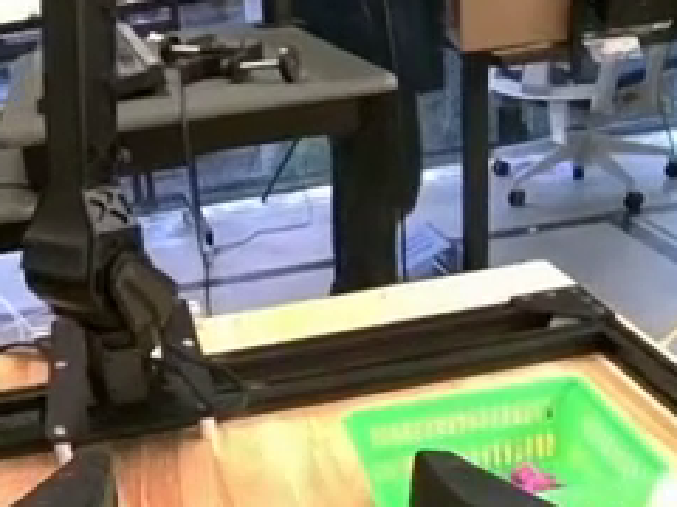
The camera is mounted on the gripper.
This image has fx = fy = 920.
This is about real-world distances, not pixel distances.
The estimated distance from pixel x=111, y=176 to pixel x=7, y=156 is 58.9 centimetres.
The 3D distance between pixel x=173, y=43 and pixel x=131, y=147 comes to 29.5 centimetres.
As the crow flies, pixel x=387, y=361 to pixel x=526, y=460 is 15.5 centimetres.
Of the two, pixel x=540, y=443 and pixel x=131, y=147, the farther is pixel x=131, y=147.
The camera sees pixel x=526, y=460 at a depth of 60.0 centimetres.
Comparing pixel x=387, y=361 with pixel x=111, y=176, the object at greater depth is pixel x=387, y=361.
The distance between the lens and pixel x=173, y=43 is 126.3 centimetres.
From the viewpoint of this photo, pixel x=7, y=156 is 114.7 centimetres away.
